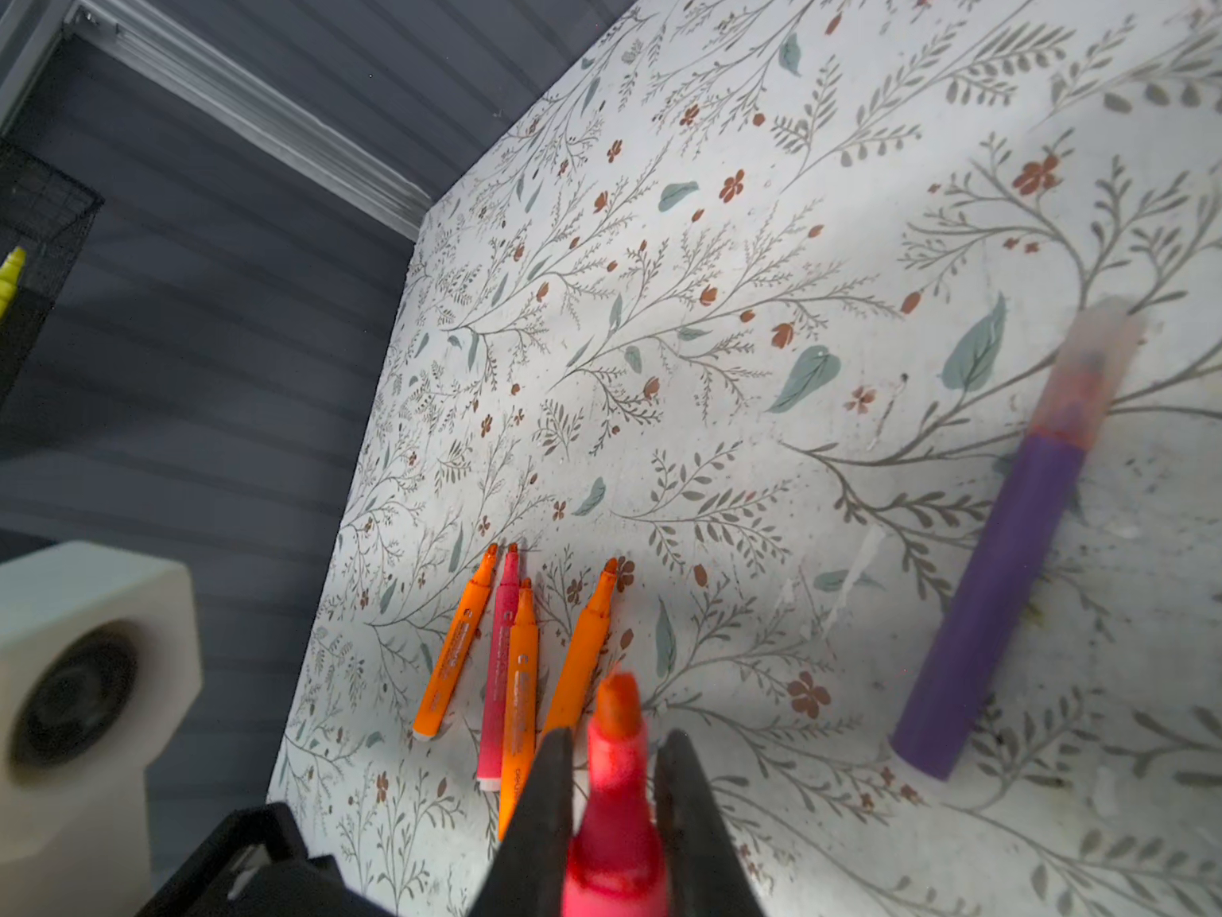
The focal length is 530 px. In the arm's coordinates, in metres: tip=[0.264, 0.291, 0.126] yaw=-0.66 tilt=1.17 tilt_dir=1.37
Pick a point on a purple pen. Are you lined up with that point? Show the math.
Purple pen: at (1100, 343)
Spot straight below the gripper: (613, 762)
Error right in the image ≈ 0.089 m
Error up in the image ≈ 0.094 m
Image right, in the arm's axes = (cos(yaw), sin(yaw)) = (cos(-0.66), sin(-0.66)) = (0.790, -0.613)
Image up, in the arm's axes = (-sin(yaw), cos(yaw)) = (0.613, 0.790)
Move = error right × image right + error up × image up = 0.089 × (0.790, -0.613) + 0.094 × (0.613, 0.790) = (0.128, 0.020) m
Goal = tip + move = (0.264, 0.291) + (0.128, 0.020) = (0.392, 0.311) m
Distance to move = √(0.128² + 0.020²) = 0.130 m
Lined up (within 0.02 m)? 0.130 ≥ 0.02, so no
